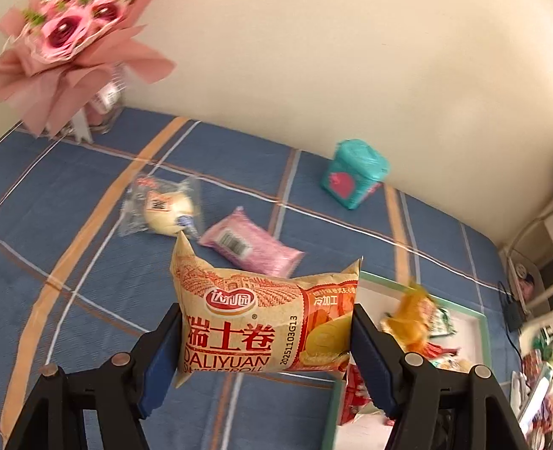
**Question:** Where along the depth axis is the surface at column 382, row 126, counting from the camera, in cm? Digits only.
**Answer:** 45.0

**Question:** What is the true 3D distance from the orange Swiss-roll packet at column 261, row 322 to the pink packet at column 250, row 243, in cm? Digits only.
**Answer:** 20.1

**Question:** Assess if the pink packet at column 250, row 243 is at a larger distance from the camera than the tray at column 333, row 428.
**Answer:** yes

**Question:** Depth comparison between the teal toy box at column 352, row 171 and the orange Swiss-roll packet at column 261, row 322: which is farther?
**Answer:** teal toy box

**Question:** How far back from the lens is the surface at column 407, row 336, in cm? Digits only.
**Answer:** 23.4

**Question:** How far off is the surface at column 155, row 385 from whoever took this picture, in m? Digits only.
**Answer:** 0.064

